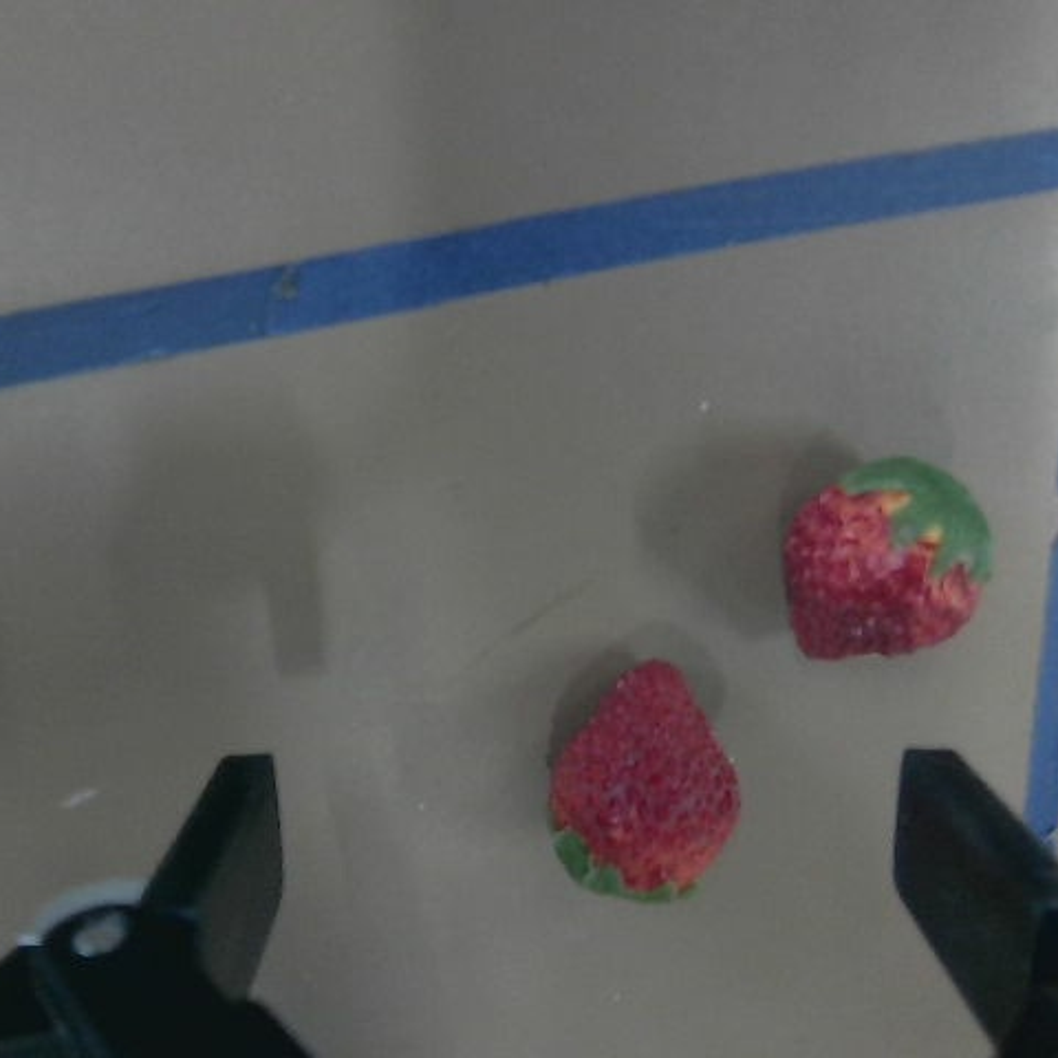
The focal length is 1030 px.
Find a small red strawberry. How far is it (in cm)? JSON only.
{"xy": [642, 781], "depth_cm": 16.6}
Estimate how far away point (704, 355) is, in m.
0.167
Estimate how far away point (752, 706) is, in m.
0.196
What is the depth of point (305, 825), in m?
0.180
